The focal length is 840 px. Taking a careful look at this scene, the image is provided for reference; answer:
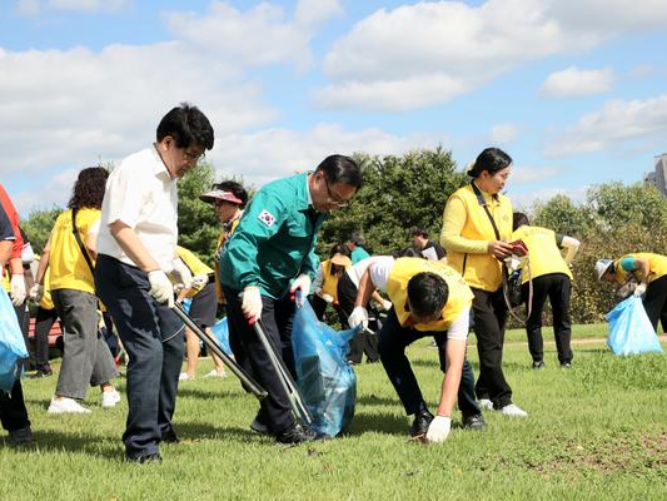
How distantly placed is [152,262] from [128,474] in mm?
1020

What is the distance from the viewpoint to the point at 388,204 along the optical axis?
39.3 metres

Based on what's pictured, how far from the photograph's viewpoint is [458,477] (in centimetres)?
390

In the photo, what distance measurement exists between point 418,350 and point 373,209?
25.9 metres

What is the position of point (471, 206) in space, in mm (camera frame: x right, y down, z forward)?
(993, -320, 6069)

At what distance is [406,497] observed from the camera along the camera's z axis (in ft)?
11.7

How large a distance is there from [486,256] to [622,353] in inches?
181

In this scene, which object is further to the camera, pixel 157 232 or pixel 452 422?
pixel 452 422

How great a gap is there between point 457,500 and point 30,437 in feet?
9.44

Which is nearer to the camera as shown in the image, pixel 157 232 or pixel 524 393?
pixel 157 232

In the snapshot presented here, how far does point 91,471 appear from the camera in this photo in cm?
408

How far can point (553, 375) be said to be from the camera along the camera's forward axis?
798 centimetres

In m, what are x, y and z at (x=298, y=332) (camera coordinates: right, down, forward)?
(-0.22, 0.51, 5.25)

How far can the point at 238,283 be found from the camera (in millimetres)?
4788

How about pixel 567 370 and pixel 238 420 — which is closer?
pixel 238 420

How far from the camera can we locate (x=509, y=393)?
19.8ft

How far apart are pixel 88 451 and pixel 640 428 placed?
319cm

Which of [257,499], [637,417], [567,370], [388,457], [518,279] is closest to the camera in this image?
[257,499]

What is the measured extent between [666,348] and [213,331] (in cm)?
603

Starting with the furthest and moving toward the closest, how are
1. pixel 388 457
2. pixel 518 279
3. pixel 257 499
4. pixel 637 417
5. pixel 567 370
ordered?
1. pixel 567 370
2. pixel 518 279
3. pixel 637 417
4. pixel 388 457
5. pixel 257 499

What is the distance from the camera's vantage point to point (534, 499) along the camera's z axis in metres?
3.52

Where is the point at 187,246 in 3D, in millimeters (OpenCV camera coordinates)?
(-6731, -202, 38754)

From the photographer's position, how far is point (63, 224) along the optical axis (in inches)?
270
